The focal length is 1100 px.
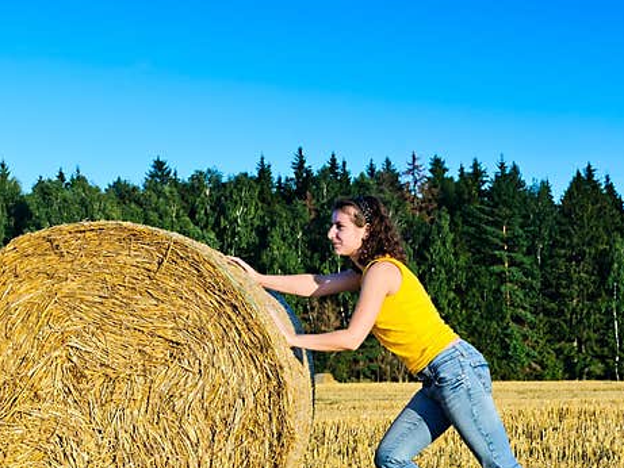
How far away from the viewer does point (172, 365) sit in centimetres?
568

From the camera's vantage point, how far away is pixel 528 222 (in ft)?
147

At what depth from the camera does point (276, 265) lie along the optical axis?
42.1 metres

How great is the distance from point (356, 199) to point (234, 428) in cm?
133

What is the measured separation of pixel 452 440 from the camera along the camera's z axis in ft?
35.7

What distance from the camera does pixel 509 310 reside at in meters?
41.8

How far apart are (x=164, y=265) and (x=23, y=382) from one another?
974mm

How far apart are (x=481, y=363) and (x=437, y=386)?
27 centimetres

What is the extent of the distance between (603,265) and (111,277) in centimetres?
3979

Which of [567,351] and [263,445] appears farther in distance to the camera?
[567,351]

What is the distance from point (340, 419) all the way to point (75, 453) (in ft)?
26.2

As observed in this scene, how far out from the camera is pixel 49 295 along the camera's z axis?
5762 millimetres

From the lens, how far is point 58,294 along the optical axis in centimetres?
575

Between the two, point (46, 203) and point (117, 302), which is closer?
point (117, 302)

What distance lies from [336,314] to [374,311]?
33089mm

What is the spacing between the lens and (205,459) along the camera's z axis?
5.53m

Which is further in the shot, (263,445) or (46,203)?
(46,203)

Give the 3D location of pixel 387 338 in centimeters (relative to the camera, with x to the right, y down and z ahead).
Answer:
(38, 52, 548)

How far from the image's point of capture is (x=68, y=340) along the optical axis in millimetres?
5676

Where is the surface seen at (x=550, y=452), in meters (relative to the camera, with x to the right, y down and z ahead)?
(2.17, 2.00, 10.11)

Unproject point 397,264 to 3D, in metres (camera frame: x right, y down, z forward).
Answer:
(0.41, 0.15, 5.41)
